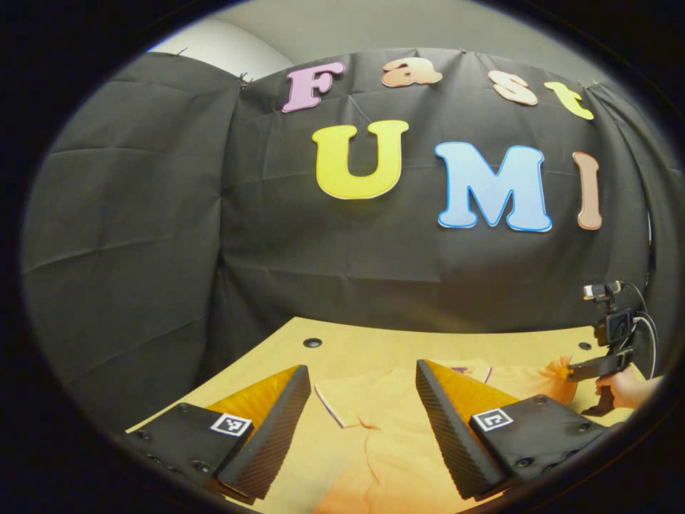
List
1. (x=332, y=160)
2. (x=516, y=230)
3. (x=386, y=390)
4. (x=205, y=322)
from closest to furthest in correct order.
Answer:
(x=386, y=390), (x=516, y=230), (x=332, y=160), (x=205, y=322)

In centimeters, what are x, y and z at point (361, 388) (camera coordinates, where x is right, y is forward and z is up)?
(3.5, 40.9, -31.7)

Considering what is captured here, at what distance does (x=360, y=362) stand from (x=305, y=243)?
0.472m

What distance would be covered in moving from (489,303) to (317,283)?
57.5cm

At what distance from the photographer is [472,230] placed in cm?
58.5

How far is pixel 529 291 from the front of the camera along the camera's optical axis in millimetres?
521

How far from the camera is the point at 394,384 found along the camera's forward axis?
411 mm

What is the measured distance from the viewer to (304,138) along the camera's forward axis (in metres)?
0.747

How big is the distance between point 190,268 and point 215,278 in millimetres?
157

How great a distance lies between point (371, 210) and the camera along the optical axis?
69.2cm

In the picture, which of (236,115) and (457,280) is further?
(236,115)

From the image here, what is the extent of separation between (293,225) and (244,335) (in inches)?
25.60

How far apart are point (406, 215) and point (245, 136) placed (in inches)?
31.42

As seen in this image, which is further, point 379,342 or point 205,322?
point 205,322

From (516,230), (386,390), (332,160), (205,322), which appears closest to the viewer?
(386,390)

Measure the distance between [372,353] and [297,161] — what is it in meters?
0.764

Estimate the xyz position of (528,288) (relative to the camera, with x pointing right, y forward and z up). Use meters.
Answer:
(0.566, 0.522, -0.105)

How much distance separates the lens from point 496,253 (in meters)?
0.562

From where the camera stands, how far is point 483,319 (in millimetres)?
594

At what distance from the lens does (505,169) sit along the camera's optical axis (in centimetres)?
51.2

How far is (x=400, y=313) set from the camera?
2.273 feet

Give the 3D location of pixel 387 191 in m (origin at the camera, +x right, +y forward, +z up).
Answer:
(0.137, 0.668, 0.230)

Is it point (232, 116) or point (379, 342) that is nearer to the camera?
point (379, 342)
